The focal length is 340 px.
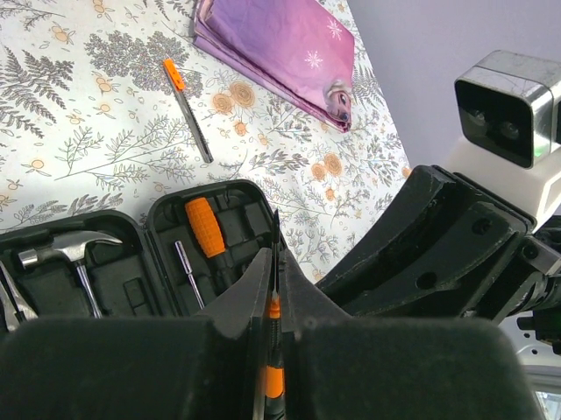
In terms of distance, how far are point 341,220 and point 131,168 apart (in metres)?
0.32

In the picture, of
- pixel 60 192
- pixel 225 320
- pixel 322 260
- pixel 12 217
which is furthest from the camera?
pixel 322 260

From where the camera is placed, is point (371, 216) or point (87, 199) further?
point (371, 216)

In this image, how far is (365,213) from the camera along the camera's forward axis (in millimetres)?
579

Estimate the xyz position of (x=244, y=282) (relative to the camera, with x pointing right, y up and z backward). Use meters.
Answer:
(-0.012, -0.021, -0.104)

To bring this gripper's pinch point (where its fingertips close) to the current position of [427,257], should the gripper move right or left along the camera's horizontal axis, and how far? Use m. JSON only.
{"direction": "right", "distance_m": 0.071}

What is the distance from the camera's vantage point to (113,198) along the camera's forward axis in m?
0.33

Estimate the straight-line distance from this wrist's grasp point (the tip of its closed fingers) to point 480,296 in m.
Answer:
0.10

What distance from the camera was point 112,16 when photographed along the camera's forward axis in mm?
376

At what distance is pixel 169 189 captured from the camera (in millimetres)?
368

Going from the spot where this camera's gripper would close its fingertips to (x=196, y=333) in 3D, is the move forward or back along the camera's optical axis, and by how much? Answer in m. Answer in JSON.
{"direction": "back", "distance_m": 0.112}

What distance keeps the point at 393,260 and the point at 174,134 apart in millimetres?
301

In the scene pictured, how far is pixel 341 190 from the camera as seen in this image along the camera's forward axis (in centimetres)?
55.2

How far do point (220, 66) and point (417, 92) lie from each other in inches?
17.63

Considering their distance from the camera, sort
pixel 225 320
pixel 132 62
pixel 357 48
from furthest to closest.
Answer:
1. pixel 357 48
2. pixel 132 62
3. pixel 225 320

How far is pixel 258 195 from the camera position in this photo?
0.41 meters

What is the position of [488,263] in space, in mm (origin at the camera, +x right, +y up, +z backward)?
(91, -22, -149)

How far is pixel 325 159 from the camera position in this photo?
546mm

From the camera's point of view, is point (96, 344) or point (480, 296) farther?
point (480, 296)

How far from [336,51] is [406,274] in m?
0.54

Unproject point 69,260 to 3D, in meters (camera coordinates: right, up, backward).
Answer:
(-0.173, -0.037, -0.274)

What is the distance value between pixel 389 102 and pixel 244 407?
77.3cm

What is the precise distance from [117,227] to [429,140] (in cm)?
63.7

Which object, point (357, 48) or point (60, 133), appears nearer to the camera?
point (60, 133)

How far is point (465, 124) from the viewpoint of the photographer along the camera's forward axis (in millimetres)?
170

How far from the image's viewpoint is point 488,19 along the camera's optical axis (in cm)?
59.8

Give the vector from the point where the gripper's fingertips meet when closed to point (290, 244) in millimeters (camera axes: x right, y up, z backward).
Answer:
(14, -21, -306)
